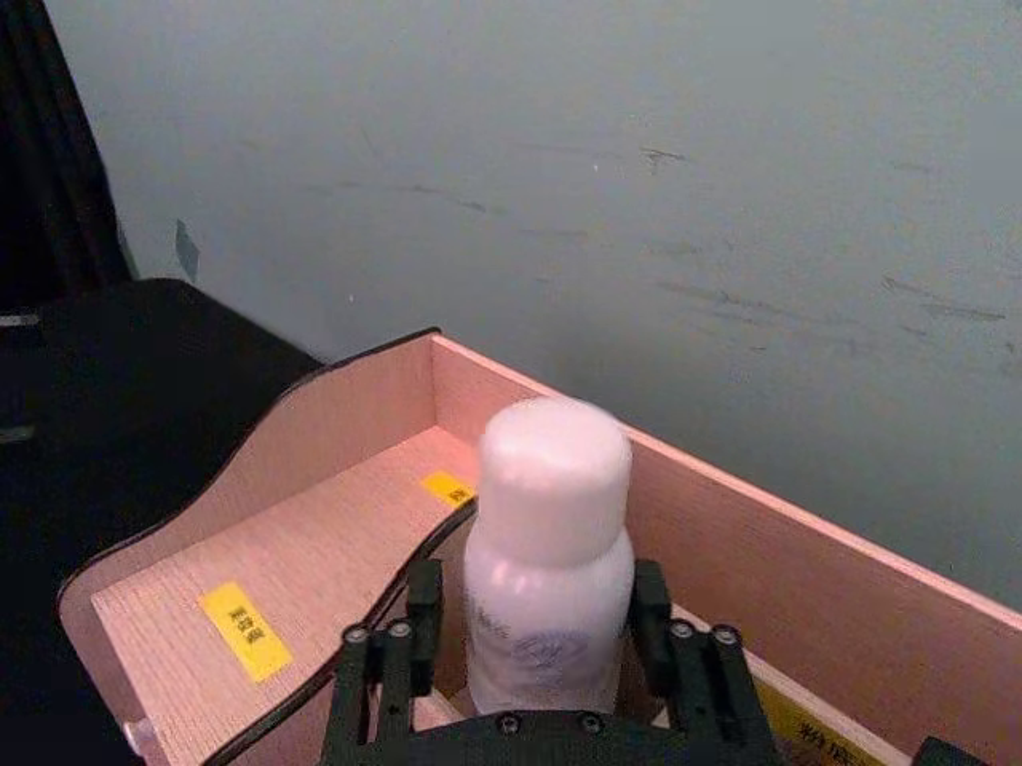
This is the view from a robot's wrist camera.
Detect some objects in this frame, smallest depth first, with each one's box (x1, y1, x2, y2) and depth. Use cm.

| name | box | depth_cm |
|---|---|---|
| wooden shelf | [93, 426, 474, 764] | 25.6 |
| black curtain | [0, 0, 131, 297] | 79.7 |

